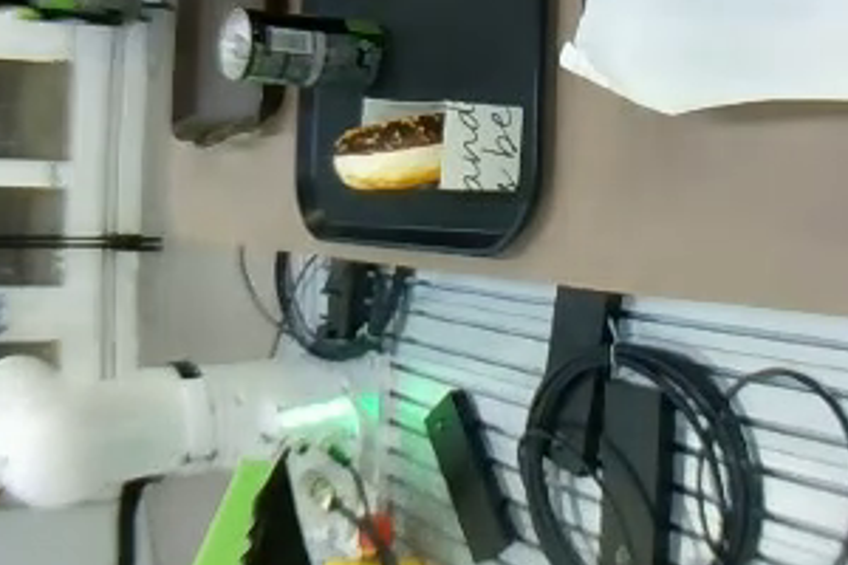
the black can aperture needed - 5.0 cm
